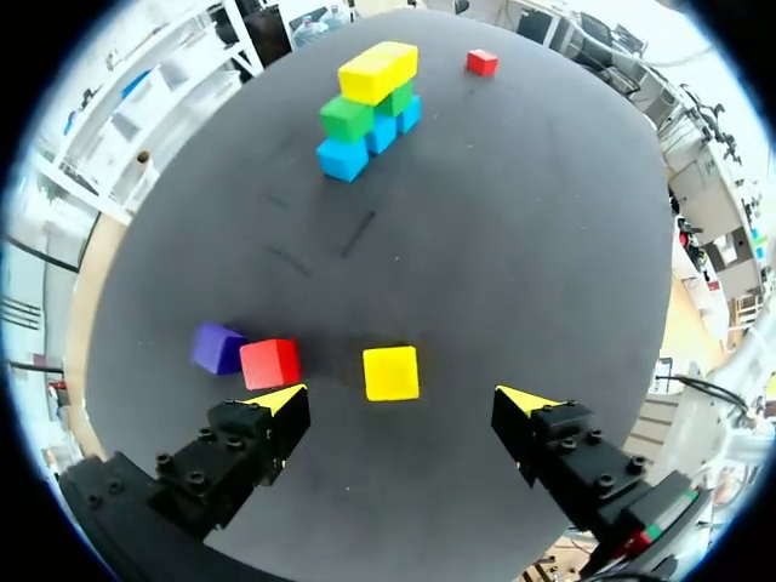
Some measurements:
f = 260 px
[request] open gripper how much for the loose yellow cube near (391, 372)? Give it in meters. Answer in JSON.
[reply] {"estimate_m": 0.030}
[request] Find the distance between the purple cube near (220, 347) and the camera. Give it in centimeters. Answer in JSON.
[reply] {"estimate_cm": 14.3}
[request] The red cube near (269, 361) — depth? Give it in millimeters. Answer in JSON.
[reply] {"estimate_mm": 142}
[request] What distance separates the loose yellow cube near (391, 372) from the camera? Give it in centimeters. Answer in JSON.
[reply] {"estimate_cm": 14.0}
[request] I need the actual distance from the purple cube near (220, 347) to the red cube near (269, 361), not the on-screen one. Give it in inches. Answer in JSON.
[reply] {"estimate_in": 1.7}
